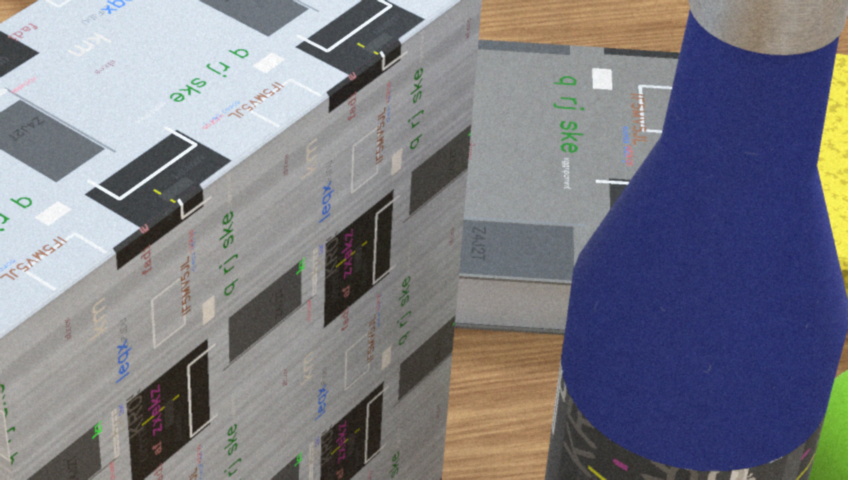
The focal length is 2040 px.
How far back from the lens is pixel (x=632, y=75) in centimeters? Its depth is about 68.8 centimeters.
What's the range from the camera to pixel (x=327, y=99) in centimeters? 39.9 centimeters, roughly.
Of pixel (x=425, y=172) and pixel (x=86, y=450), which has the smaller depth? Pixel (x=86, y=450), I think.
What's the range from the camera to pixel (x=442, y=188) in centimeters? The depth is 45.8 centimeters.
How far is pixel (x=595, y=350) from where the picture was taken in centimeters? Its depth is about 43.0 centimeters.
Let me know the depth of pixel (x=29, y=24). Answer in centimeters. Depth: 41.0 centimeters.
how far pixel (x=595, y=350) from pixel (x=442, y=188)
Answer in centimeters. Best guess: 5.5 centimeters.
